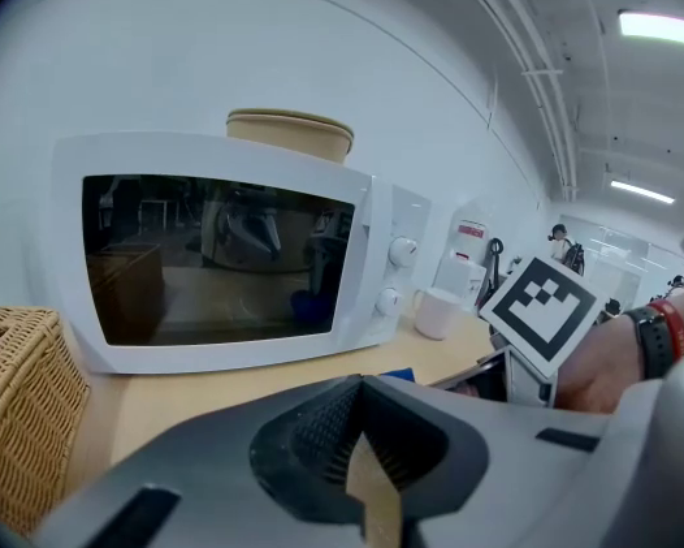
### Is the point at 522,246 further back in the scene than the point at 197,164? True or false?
True

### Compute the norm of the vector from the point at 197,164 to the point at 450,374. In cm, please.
42.6cm

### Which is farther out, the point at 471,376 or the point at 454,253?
The point at 454,253

